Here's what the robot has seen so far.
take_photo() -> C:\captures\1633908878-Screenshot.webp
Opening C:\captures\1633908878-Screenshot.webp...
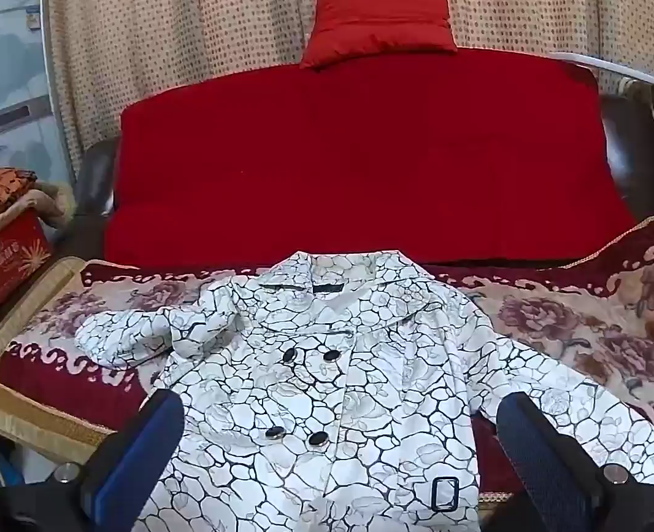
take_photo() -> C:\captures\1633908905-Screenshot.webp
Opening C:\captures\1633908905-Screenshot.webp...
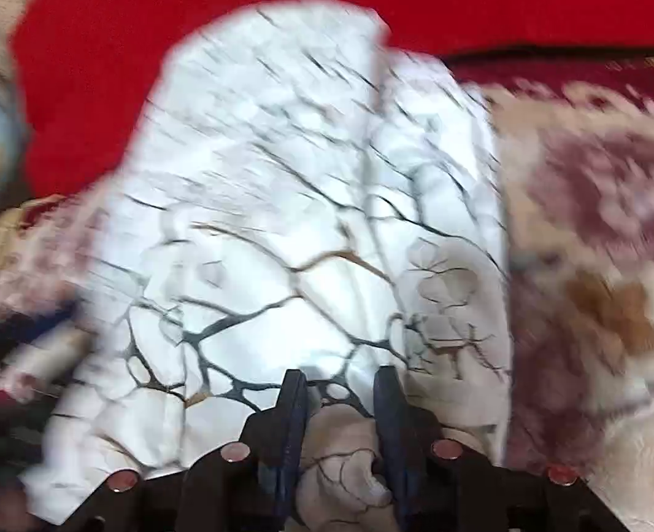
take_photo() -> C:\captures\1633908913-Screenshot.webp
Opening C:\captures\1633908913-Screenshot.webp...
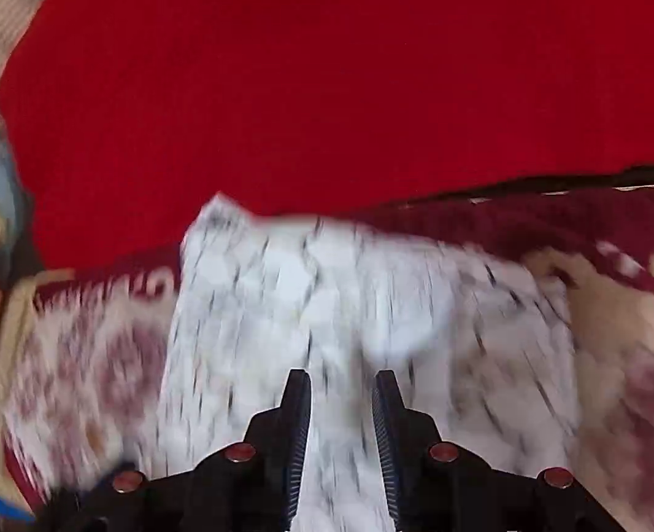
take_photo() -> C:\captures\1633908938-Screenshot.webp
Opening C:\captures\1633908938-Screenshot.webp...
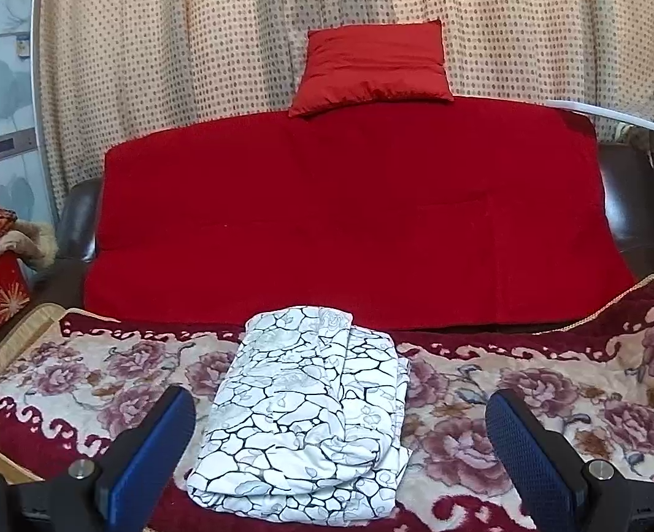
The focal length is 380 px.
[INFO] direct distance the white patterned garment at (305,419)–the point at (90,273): 0.911 m.
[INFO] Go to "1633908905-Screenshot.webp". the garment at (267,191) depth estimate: 0.164 m.
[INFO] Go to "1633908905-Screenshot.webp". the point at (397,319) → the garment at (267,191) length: 0.081 m.
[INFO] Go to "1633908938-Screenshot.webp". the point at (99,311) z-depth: 0.920 m.
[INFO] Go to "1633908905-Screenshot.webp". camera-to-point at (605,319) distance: 0.148 m.
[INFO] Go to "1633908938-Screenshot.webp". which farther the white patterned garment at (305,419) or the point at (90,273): The point at (90,273).
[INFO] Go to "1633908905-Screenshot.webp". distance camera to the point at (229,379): 0.125 m.
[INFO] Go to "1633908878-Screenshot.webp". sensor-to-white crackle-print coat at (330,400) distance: 0.443 m.
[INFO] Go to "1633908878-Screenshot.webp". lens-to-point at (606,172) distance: 0.750 m.
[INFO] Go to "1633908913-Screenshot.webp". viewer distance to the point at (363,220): 0.336 m.
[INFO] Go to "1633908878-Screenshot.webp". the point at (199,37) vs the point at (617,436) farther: The point at (199,37).
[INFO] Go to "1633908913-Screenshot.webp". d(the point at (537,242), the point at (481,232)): 0.045 m.
